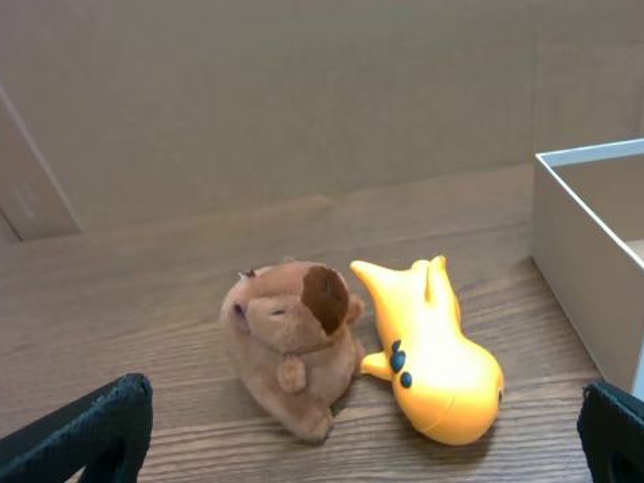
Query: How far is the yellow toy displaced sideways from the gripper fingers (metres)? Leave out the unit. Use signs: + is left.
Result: -0.041
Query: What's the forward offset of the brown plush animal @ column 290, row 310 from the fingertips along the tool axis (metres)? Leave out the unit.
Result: 0.135
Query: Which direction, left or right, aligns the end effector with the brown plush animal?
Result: left
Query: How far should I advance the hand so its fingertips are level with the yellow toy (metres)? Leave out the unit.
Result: 0.111
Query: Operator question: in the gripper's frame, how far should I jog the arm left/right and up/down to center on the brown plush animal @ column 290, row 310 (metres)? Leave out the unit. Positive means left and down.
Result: (0.045, 0.071)
